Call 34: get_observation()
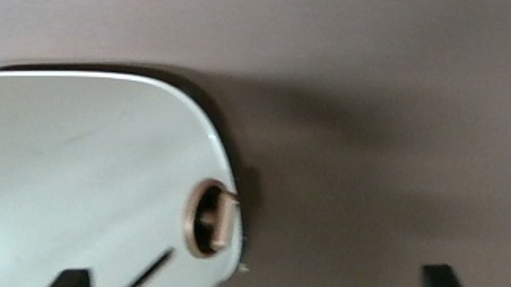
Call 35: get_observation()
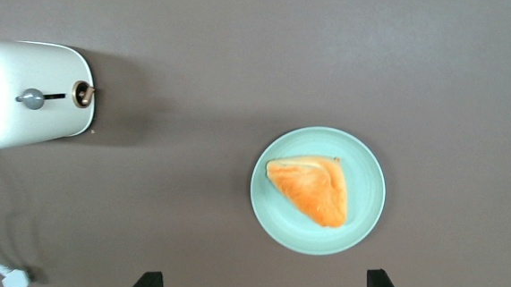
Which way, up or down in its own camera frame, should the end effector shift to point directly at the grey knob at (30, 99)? Head up to aim at the grey knob at (30, 99).
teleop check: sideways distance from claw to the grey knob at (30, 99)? 11.3 inches left, more or less.
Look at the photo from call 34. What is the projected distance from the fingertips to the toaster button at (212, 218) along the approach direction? 5.9 inches forward.
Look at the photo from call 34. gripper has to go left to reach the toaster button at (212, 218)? Yes
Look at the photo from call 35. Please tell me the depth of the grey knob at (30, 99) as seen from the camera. It's 15.3 inches away.
